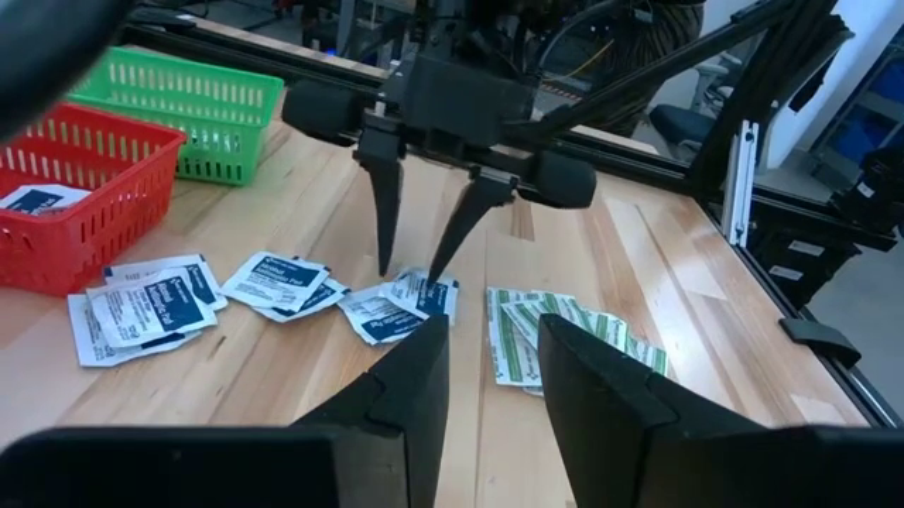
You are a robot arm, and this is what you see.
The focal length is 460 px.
If the gripper slid straight sideways into the small white packet located at column 274, row 282, which side of the small white packet located at column 274, row 282, as the camera sees it, would take the hit, right or left? Right
Moving the green basket located at column 212, row 100 which way, left or right, would make it less off-centre in the picture? Right
